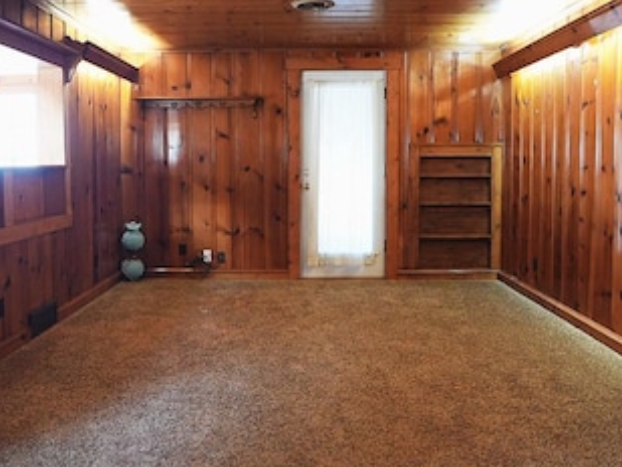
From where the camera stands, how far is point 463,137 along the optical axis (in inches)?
206

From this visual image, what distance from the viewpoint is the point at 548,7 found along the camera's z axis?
382cm

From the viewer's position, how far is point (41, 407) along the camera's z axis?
8.20ft

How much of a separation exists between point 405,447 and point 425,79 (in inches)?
152

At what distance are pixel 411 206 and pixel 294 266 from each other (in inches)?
51.5

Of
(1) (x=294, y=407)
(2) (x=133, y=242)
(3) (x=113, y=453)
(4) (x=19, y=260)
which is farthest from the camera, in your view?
(2) (x=133, y=242)

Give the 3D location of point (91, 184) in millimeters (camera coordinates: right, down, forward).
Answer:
(-1849, -427, 4291)

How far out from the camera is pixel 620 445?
2278 mm

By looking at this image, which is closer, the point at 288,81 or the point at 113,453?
the point at 113,453

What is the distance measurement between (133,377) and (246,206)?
2.64 m

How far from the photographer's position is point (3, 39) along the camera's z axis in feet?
9.48

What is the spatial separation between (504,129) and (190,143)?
309 centimetres

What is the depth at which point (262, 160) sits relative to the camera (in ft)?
17.1

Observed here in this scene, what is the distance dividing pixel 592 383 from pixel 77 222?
3615 mm

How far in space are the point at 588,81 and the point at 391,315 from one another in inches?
84.5

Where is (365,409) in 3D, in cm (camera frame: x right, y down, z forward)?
(24, 80, 254)

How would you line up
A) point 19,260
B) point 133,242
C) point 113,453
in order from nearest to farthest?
point 113,453 < point 19,260 < point 133,242

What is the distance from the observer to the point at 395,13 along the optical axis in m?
3.88

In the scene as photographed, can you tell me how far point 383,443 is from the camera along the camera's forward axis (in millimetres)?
2244

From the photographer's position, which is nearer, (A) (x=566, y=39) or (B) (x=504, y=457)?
(B) (x=504, y=457)

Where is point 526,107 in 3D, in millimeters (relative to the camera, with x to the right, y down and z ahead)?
(1870, -1126, 4662)

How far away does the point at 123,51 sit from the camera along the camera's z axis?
16.1 feet

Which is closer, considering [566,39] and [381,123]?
[566,39]
